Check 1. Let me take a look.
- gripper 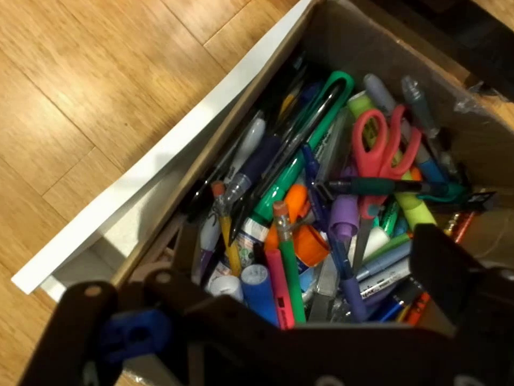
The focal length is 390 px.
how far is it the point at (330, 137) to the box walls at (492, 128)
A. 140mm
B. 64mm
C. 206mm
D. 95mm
D. 95mm

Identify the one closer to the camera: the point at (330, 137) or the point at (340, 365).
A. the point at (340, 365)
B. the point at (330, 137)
A. the point at (340, 365)

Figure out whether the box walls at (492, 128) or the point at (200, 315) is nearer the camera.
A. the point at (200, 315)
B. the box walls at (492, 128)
A. the point at (200, 315)

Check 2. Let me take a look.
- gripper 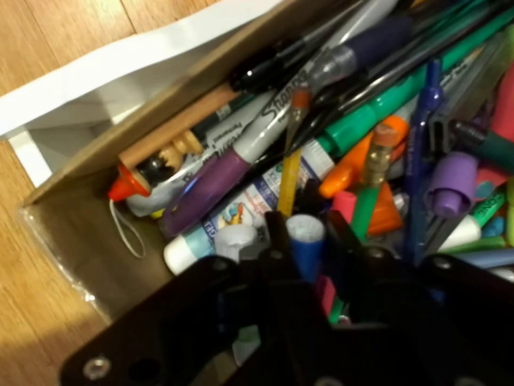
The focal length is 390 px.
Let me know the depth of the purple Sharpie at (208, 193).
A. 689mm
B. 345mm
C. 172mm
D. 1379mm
C. 172mm

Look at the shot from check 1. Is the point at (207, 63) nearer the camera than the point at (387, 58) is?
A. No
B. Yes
A. No

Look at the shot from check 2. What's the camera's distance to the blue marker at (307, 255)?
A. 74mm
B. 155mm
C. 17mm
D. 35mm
B. 155mm

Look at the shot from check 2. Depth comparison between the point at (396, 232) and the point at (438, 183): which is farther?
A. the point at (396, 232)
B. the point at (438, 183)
A. the point at (396, 232)

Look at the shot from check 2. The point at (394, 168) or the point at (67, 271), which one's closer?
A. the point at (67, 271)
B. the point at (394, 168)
A. the point at (67, 271)

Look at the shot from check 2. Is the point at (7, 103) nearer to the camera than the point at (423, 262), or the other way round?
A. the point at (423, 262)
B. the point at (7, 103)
A. the point at (423, 262)

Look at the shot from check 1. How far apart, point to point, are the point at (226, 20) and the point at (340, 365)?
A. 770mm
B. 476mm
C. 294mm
A. 770mm

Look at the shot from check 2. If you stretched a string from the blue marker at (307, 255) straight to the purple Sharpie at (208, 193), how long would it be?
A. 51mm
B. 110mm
A. 51mm

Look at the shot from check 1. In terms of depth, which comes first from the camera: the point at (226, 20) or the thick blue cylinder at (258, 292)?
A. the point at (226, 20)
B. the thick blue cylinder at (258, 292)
B. the thick blue cylinder at (258, 292)

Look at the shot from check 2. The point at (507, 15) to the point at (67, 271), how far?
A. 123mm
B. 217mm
B. 217mm

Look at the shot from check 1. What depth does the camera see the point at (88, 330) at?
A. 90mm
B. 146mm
A. 90mm

